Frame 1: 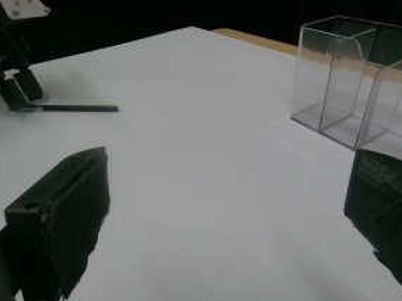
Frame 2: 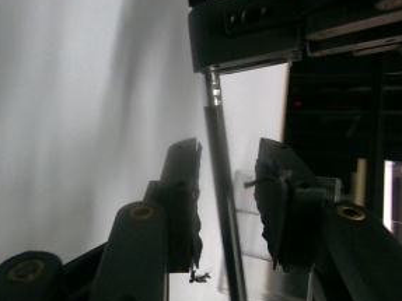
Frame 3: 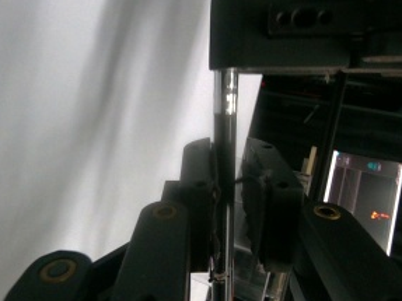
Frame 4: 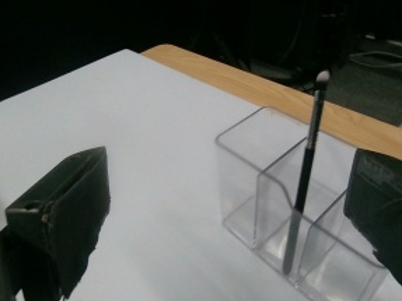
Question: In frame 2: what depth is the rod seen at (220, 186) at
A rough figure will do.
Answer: ~12 centimetres

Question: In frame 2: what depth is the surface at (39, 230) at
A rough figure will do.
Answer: ~13 centimetres

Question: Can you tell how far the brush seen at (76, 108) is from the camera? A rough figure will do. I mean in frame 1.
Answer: ~39 centimetres

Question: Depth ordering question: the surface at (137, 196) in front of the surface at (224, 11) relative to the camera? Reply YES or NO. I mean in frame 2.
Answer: NO

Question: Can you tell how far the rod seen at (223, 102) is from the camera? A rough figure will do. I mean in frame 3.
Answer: ~8 centimetres

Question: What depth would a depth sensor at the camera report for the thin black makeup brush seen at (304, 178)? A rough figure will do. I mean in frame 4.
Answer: ~22 centimetres

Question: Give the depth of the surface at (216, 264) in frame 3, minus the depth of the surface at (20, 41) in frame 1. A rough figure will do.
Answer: -30 centimetres

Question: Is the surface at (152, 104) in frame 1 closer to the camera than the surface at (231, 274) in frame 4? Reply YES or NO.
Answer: NO

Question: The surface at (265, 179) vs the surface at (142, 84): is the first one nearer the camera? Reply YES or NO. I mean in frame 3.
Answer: YES

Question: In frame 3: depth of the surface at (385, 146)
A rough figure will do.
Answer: ~205 centimetres

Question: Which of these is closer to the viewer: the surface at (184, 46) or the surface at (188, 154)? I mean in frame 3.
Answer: the surface at (188, 154)

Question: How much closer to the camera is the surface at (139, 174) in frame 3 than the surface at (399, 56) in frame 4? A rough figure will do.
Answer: 166 centimetres

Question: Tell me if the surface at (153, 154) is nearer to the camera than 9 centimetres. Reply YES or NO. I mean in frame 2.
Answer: NO

